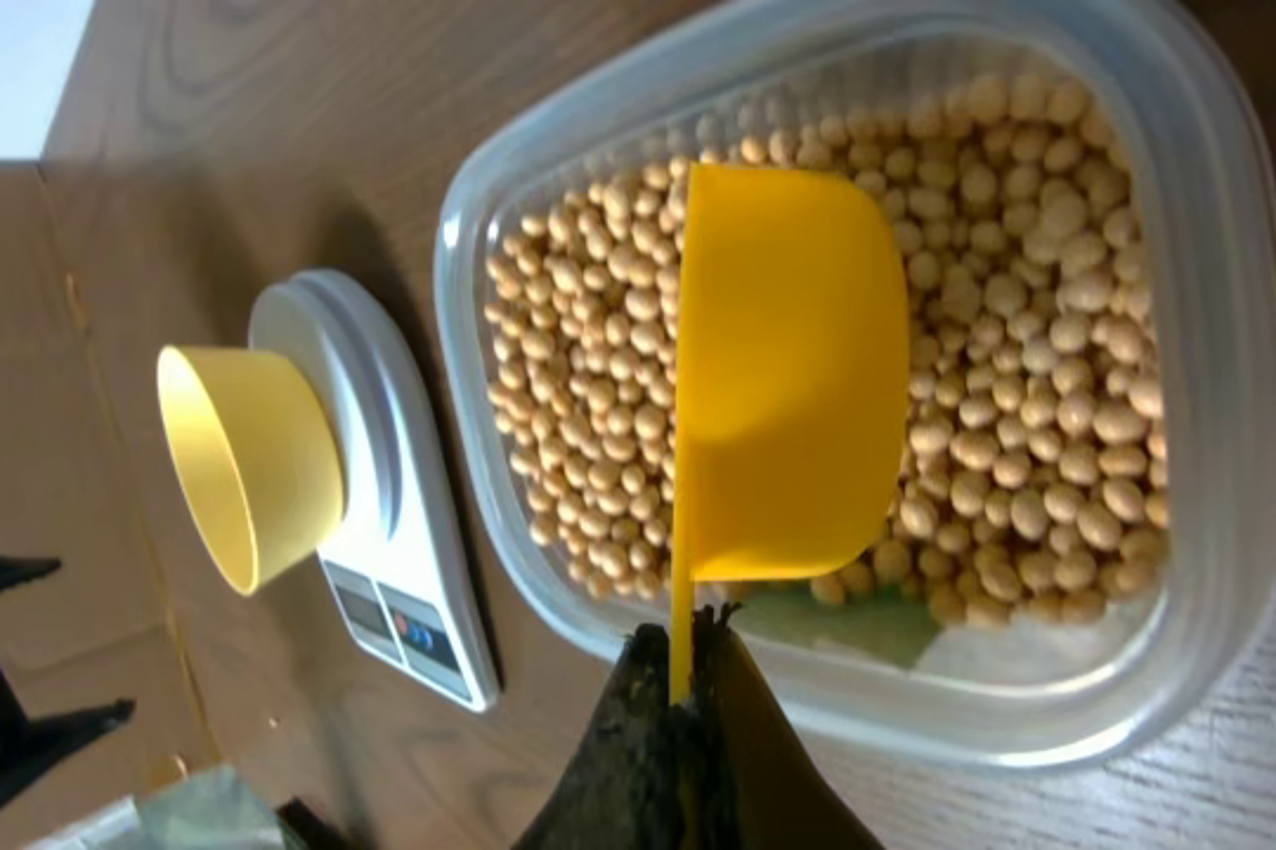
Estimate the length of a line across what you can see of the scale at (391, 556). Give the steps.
Physical span ≈ 22.1 cm
Edges: (306, 273), (444, 695)
Span in the image = √((444 − 306)² + (695 − 273)²) = 444 px
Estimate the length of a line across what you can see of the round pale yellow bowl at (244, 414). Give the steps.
Physical span ≈ 10.2 cm
Edges: (216, 347), (293, 563)
Span in the image = √((293 − 216)² + (563 − 347)²) = 229 px
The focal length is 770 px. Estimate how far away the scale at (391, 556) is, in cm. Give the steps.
Distance from the camera = focal length × physical span / span in the image = 770 × 22.1 / 444 = 38.3 cm
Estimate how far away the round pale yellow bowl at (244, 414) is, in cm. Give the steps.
Distance from the camera = focal length × physical span / span in the image = 770 × 10.2 / 229 = 34.3 cm
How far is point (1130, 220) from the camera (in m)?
0.115
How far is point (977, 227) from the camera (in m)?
0.137
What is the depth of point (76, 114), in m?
0.718
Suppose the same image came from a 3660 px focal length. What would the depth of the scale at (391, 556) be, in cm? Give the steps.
Distance from the camera = focal length × physical span / span in the image = 3660 × 22.1 / 444 = 182.2 cm
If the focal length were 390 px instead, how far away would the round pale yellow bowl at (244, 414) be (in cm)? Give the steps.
Distance from the camera = focal length × physical span / span in the image = 390 × 10.2 / 229 = 17.4 cm
